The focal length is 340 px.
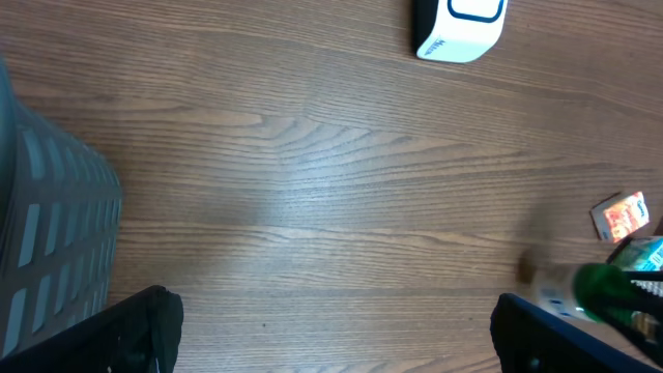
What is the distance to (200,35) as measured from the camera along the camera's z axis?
35.8 centimetres

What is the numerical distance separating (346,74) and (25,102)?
324 millimetres

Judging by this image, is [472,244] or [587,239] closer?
[472,244]

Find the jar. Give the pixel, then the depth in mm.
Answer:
(601, 285), 369 mm

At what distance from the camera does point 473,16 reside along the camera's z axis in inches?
14.68

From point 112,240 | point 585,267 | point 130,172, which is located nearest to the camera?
point 112,240

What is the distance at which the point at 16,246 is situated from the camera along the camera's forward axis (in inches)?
5.17

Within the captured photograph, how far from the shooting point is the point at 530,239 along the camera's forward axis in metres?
0.478

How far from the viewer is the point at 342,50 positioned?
402 mm

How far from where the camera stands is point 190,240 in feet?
1.162

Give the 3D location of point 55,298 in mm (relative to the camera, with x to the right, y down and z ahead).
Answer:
(-147, 59, 176)

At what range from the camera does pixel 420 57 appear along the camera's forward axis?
1.394ft

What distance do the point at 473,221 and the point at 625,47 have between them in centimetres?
39.4

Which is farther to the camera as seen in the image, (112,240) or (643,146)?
(643,146)

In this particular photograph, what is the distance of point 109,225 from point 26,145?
0.160m

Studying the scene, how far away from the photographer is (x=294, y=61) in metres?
0.386

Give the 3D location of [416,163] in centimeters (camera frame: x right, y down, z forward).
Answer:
(10.8, -3.1, 42.8)

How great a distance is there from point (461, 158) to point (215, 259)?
0.330 metres
